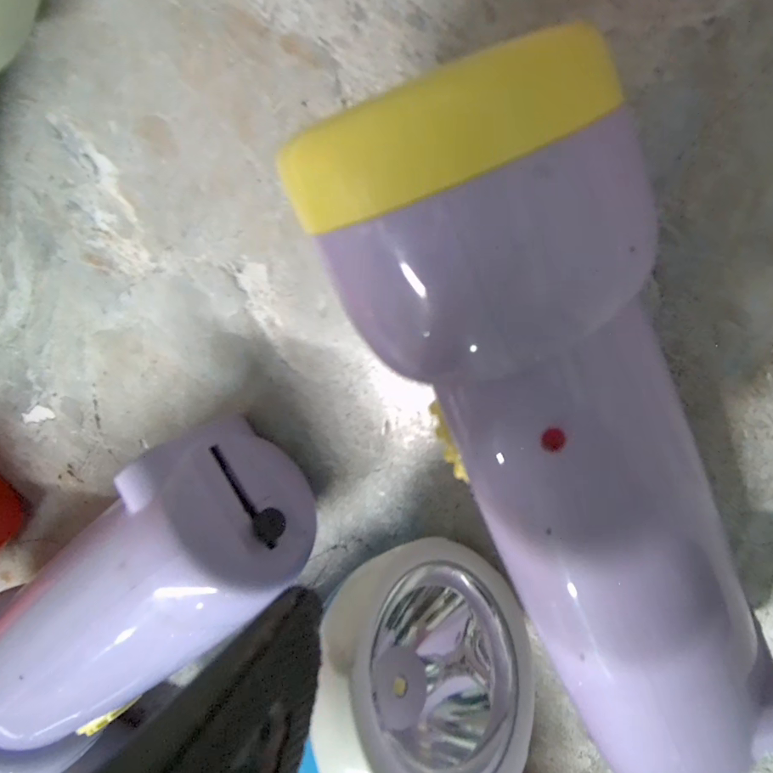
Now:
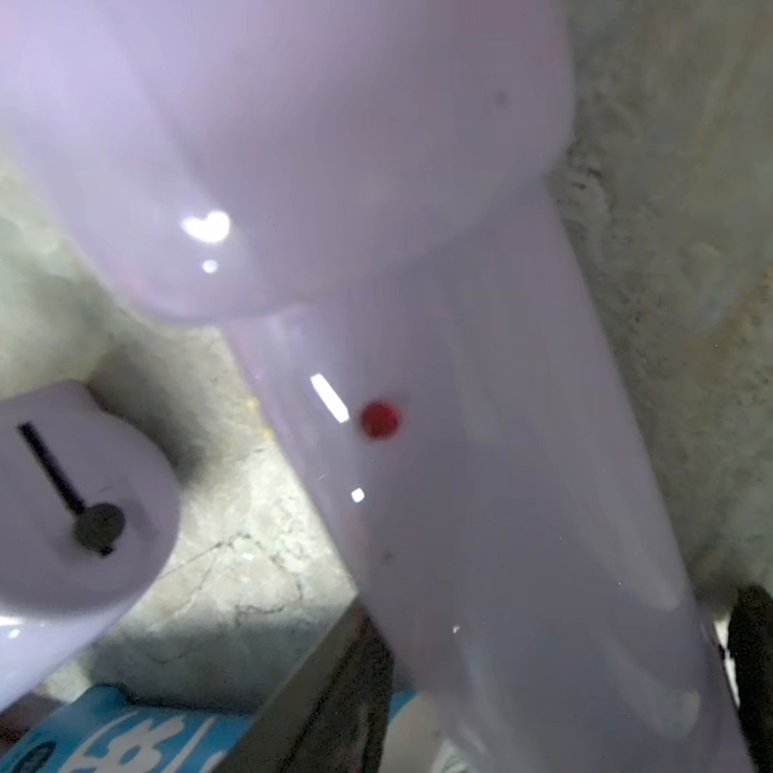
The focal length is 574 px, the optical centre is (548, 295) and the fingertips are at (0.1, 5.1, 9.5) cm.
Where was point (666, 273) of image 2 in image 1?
[701, 342]
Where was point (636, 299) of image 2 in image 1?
[679, 360]
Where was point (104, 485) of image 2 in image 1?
[267, 494]
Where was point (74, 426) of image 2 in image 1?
[245, 448]
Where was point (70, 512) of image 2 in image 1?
[248, 514]
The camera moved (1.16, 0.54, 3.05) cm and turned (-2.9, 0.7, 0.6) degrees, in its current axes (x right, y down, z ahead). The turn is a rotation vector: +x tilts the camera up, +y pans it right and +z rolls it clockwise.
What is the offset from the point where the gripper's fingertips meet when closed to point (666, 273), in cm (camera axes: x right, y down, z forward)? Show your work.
Match in image 1: (701, 342)
Lens distortion: small, but non-square pixels can throw off triangulation
Estimated depth: about 8.1 cm
Right of the camera = (x - centre x) * depth / focal length = (666 - 548) * 8.1 / 574 = 1.7 cm
Down from the camera = (y - centre y) * depth / focal length = (273 - 295) * 8.1 / 574 = -0.3 cm
Offset = (right, down, depth) - fingertips = (1.7, -0.3, 8.1) - (0.1, 5.1, 9.5) = (1.6, -5.4, -1.4) cm
Between the fingers? no
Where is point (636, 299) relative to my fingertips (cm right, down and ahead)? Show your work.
Match in image 1: (679, 360)
Lens distortion: small
Corrected for the turn = (679, 360) rotated by (2.9, -0.7, -0.6) degrees = (672, 329)
Parallax in x = 672 - 636 = 36 px
Pixels from centre = 672 - 548 = 124 px
Depth = (focal length * move right - pixels from centre * move ahead) / parallax = (574 * 1.16 - 124 * 3.05) / 36 = (665.84 - 378.2) / 36 = 287.64 / 36 = 8.0 cm
Right of the camera = (x - centre x) * depth / focal length = (636 - 548) * 8.0 / 574 = 1.2 cm
Down from the camera = (y - centre y) * depth / focal length = (299 - 295) * 8.0 / 574 = 0.1 cm
Offset = (right, down, depth) - fingertips = (1.2, 0.1, 8.0) - (0.1, 5.1, 9.5) = (1.1, -5.0, -1.5) cm
Between the fingers? no
